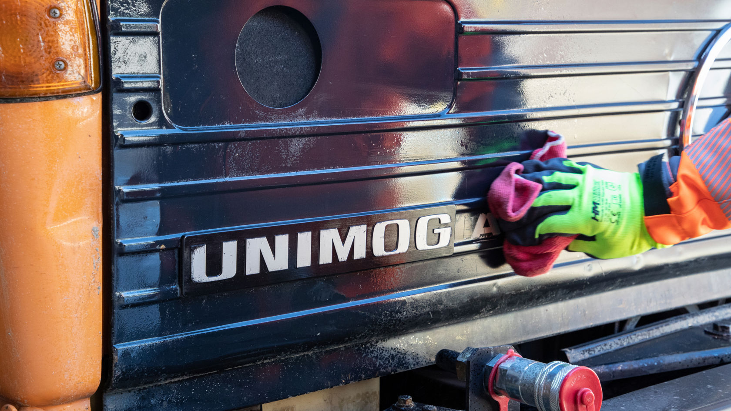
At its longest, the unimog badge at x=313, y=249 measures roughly 257 mm.
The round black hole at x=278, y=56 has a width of 94 mm.
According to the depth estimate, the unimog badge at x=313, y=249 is 1043 mm from the camera.
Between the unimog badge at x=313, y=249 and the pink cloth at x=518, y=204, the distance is 237 mm.
